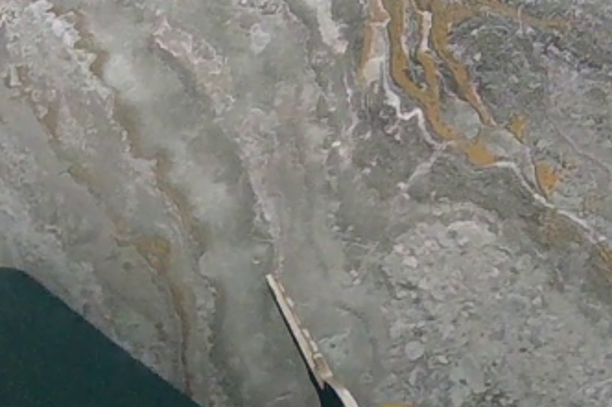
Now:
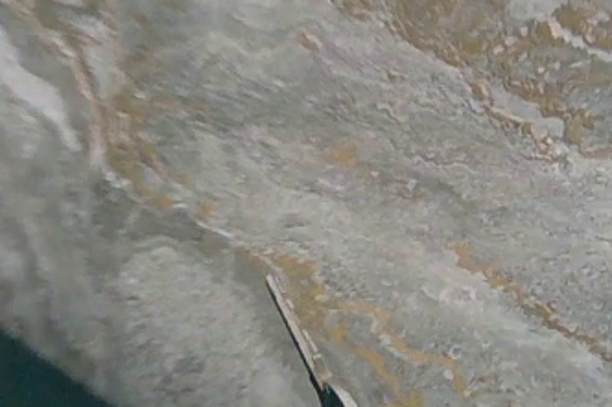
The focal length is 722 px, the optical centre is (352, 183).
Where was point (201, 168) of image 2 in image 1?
[548, 115]
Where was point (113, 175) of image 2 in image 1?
[398, 100]
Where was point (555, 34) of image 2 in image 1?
out of view
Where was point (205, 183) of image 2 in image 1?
[552, 138]
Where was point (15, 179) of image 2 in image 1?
[235, 77]
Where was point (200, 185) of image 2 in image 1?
[542, 139]
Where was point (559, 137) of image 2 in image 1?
out of view
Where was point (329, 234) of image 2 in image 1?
out of view
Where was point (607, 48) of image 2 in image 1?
out of view
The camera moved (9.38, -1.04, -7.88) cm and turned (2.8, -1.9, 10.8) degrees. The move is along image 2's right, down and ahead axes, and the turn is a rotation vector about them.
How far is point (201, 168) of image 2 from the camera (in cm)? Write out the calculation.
Match in image 1: (548, 115)
Lens distortion: small
Corrected for the turn = (548, 115) rotated by (-2.8, 1.9, -10.8) degrees = (560, 112)
Parallax in x = 560 − 201 = 359 px
Pixels from centre = 560 − 352 = 208 px
Depth = (focal length × move right − pixels from centre × move ahead) / parallax = (722 × 9.38 − 208 × (-7.88)) / 359 = (6772.36 − (-1639.04)) / 359 = 8411.4 / 359 = 23.4 cm
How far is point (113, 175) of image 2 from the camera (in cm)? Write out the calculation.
Match in image 1: (398, 100)
Lens distortion: small
Corrected for the turn = (398, 100) rotated by (-2.8, 1.9, -10.8) degrees = (409, 126)
Parallax in x = 409 − 113 = 296 px
Pixels from centre = 409 − 352 = 57 px
Depth = (focal length × move right − pixels from centre × move ahead) / parallax = (722 × 9.38 − 57 × (-7.88)) / 296 = (6772.36 − (-449.16)) / 296 = 7221.52 / 296 = 24.4 cm
